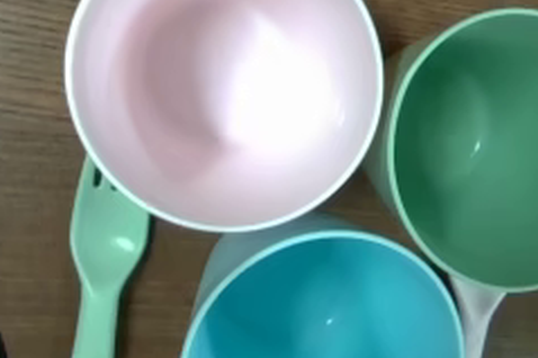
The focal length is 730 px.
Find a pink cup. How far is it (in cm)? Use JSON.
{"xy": [223, 55], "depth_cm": 25.5}
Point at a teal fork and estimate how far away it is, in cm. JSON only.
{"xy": [109, 219], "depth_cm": 24.8}
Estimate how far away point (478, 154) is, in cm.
27.8
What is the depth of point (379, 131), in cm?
20.4
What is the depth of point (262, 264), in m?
0.26
